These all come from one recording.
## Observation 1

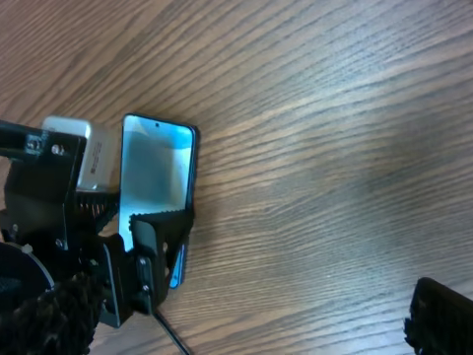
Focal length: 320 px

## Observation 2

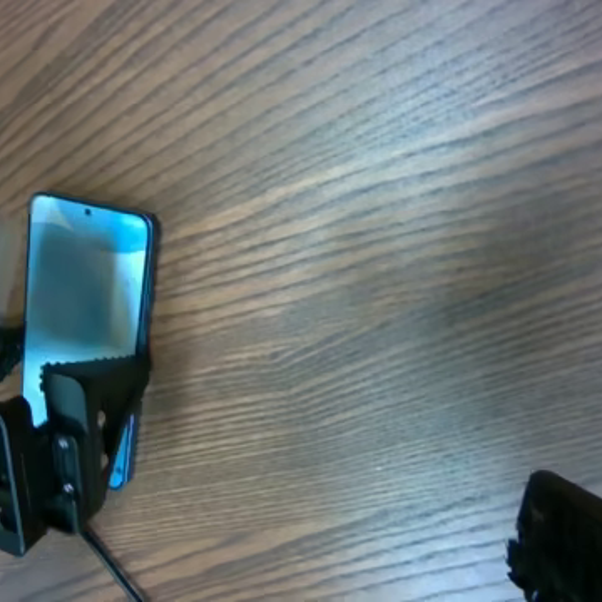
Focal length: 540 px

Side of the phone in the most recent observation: left.
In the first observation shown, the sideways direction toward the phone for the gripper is left.
